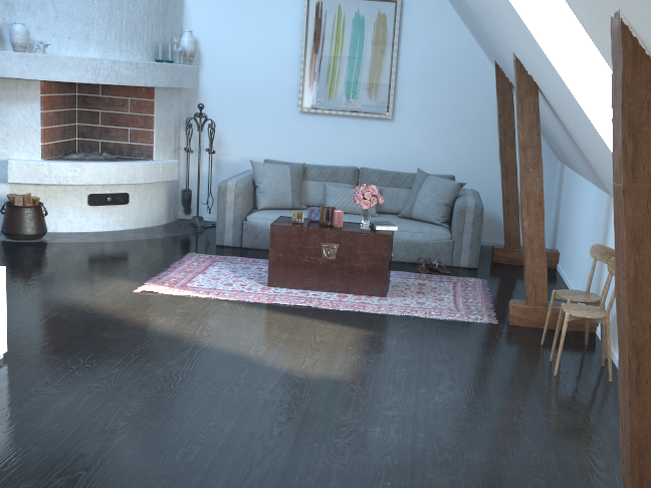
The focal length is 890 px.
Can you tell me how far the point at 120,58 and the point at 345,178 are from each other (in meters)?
2.36

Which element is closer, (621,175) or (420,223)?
(621,175)

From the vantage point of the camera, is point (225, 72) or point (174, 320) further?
point (225, 72)

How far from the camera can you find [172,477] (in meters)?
3.61

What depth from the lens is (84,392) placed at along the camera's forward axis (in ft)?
14.7

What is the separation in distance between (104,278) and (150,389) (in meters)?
2.41

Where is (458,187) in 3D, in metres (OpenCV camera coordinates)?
(1.25, -0.53, 8.30)

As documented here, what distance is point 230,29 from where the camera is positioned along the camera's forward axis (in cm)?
922

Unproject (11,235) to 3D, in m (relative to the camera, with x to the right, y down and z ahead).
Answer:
(-2.71, -0.07, 7.96)

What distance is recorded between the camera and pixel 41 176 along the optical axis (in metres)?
8.24

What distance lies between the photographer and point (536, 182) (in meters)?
6.01

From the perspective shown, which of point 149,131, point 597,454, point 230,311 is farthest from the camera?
point 149,131

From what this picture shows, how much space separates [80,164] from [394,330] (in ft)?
12.6

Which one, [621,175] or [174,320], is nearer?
[621,175]

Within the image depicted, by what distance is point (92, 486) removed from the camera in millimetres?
3500

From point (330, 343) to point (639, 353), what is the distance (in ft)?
10.2

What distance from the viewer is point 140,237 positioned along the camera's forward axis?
850cm

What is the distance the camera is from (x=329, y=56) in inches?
358

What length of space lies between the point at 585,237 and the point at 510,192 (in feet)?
4.46

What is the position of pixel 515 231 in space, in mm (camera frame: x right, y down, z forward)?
(1792, -119, 8300)

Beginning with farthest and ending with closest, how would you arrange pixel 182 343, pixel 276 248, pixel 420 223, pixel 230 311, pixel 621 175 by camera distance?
pixel 420 223 > pixel 276 248 > pixel 230 311 > pixel 182 343 > pixel 621 175

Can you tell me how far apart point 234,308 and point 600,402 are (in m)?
2.60

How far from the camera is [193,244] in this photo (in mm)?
8304
